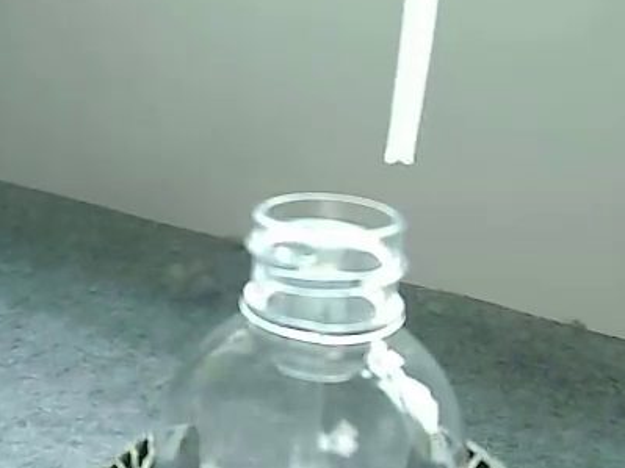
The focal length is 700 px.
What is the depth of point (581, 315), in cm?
45.8
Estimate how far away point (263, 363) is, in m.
0.099
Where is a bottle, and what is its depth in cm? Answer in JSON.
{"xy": [312, 451], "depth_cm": 9.6}
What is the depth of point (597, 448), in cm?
35.4
